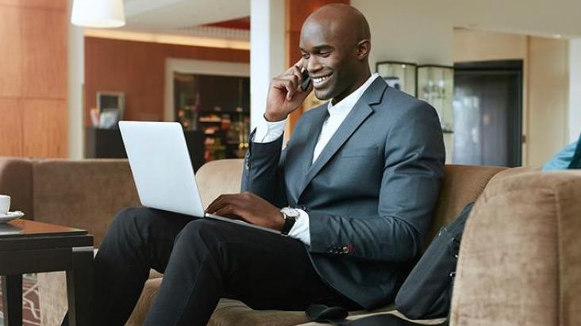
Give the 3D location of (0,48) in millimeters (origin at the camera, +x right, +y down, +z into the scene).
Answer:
(-2410, -950, 6979)

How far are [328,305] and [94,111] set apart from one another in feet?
39.3

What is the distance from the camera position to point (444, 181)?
7.63 feet

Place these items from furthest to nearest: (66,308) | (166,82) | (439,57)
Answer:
(166,82), (439,57), (66,308)

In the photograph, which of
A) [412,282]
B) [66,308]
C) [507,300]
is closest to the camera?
[507,300]

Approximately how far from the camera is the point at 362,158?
227 centimetres

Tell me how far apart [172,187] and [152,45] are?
43.6 feet

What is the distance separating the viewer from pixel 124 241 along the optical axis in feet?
7.64

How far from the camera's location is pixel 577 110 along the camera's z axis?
447 inches

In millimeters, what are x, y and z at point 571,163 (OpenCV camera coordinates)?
(582, 0, 1751)

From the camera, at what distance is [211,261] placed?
6.54 feet

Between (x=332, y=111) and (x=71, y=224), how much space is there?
7.94 ft

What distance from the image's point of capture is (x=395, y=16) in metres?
8.92

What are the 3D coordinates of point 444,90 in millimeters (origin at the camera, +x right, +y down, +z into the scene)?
(1716, -803, 9368)

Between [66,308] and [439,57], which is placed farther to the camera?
[439,57]

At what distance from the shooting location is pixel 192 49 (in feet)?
51.1

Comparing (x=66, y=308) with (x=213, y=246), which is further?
(x=66, y=308)

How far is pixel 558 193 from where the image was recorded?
1325mm

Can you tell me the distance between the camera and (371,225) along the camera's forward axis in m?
2.13

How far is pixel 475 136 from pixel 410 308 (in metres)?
11.4

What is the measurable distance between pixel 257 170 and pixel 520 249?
51.6 inches

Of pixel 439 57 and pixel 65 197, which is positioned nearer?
pixel 65 197

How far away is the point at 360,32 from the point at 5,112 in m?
5.25
